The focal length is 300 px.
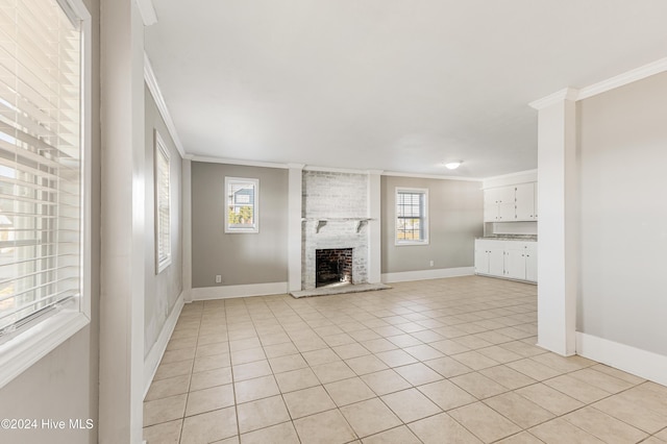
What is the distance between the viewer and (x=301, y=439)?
1.84 m

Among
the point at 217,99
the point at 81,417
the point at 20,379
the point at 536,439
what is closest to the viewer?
the point at 20,379

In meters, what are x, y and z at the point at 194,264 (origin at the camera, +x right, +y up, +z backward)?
(-2.49, -0.75, -5.28)

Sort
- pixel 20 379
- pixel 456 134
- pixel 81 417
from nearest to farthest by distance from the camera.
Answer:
pixel 20 379, pixel 81 417, pixel 456 134

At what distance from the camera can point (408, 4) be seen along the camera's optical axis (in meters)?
1.72

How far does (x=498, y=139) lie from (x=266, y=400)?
446cm

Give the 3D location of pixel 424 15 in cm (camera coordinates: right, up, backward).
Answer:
(56, 126, -180)

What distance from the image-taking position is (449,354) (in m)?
3.05

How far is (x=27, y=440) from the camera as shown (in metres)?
0.95

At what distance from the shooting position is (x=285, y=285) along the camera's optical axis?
5.89 meters

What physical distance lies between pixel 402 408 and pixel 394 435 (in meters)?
0.31

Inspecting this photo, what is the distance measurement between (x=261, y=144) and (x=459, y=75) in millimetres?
2979

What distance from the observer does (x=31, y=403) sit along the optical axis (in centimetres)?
99

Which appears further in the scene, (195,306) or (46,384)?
(195,306)

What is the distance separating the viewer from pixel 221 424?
1978mm

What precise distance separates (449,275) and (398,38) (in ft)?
22.0

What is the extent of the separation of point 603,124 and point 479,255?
17.7 ft

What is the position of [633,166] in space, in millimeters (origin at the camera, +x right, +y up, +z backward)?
(2665, 496, -2625)

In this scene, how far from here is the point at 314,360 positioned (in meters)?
2.93

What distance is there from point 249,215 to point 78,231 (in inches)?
177

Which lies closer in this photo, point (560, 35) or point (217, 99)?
point (560, 35)

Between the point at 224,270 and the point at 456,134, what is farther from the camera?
the point at 224,270

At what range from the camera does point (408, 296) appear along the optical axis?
18.5 feet
